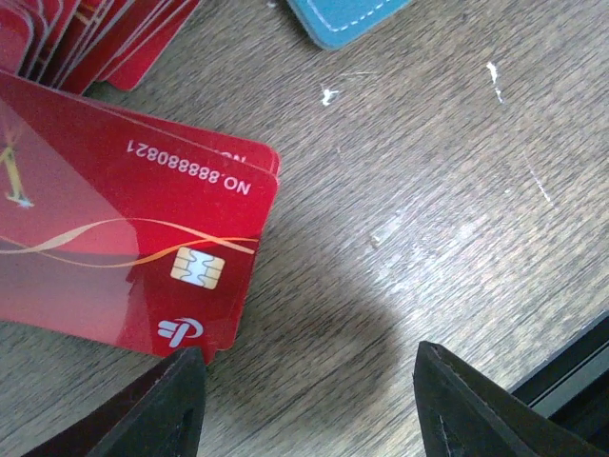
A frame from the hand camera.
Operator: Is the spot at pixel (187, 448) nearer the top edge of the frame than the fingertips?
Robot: No.
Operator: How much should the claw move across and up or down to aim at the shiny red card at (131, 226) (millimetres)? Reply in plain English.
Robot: The sideways and vertical offset from the gripper's axis to the shiny red card at (131, 226) is 40 mm left and 38 mm up.
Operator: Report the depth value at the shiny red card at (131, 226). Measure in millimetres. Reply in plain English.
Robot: The camera depth at the shiny red card at (131, 226) is 83 mm.
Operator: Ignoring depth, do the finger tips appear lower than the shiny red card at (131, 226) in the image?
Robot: Yes.
